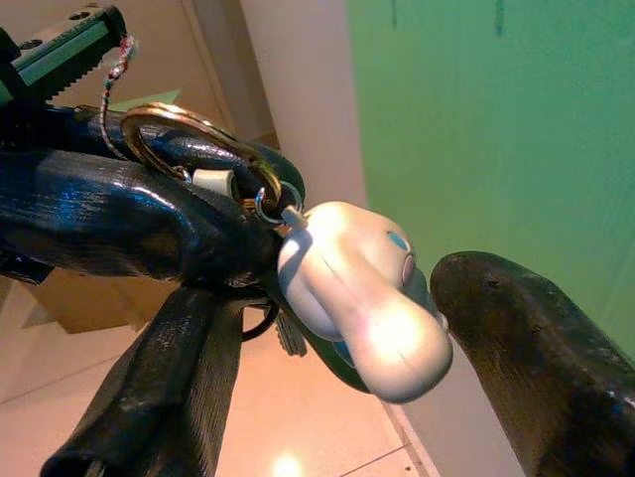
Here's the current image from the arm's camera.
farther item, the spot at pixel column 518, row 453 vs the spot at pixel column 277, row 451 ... spot at pixel column 277, row 451
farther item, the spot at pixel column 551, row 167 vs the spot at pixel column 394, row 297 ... spot at pixel column 551, row 167
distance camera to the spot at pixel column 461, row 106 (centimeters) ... 25
